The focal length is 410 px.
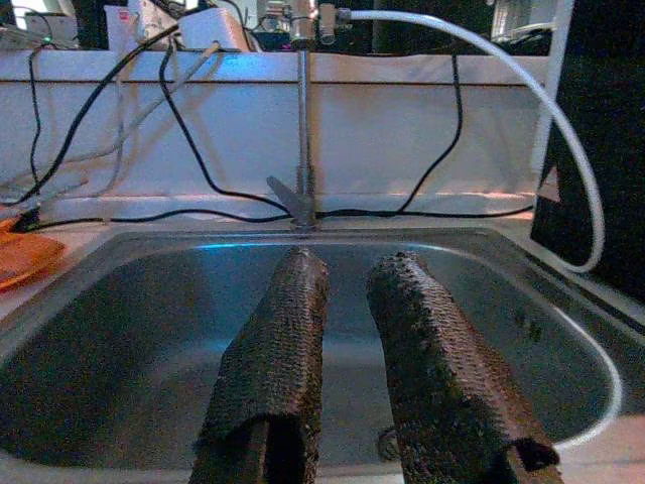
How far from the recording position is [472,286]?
1.598 feet

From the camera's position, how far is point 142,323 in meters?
0.475

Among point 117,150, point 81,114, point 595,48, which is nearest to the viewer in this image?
point 595,48

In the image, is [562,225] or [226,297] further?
[226,297]

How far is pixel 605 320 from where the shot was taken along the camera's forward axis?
347 millimetres

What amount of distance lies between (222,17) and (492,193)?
45.1cm

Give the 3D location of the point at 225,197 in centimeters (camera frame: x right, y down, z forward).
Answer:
(-14.3, -6.2, 59.3)

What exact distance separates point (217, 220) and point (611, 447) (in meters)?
0.502

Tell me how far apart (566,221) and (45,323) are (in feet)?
1.716

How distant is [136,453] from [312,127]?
441mm

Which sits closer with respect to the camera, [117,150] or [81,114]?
[81,114]

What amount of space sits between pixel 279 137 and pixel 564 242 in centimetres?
38.1

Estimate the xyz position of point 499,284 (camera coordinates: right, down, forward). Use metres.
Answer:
(0.196, 0.050, 0.444)

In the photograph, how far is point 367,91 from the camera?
55.0 centimetres

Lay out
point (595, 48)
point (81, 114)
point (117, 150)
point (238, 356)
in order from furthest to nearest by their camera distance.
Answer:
point (117, 150) → point (81, 114) → point (595, 48) → point (238, 356)

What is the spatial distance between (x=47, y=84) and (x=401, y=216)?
514mm

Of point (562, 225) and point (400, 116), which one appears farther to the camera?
point (400, 116)

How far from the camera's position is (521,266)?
452mm

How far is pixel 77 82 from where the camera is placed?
0.522 m

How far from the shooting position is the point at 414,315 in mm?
77

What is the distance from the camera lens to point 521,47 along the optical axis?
55.9 cm

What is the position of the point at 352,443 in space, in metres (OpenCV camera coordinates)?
(0.033, 0.223, 0.440)

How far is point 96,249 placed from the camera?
0.493 metres
